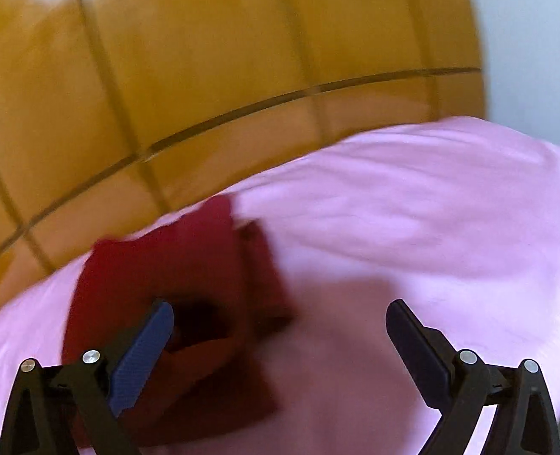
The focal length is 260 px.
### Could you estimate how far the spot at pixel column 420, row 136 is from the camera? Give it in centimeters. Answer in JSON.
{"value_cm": 50}

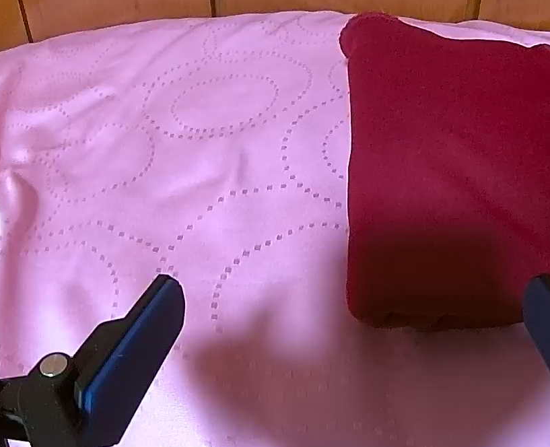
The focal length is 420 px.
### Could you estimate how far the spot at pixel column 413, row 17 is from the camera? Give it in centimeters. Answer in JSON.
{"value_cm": 52}

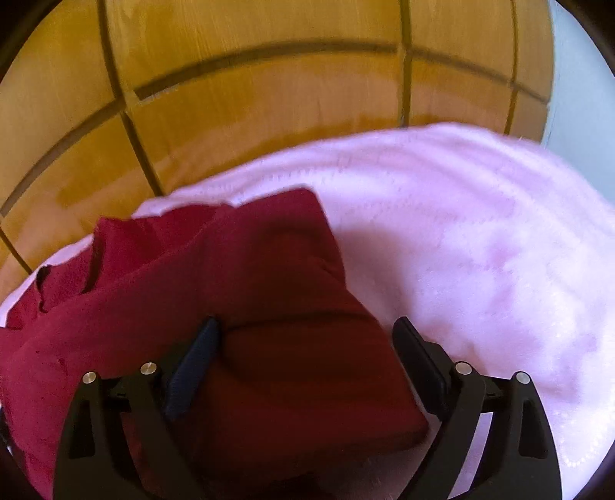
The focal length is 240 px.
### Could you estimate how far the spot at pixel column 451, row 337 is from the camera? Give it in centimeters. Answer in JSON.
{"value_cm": 12}

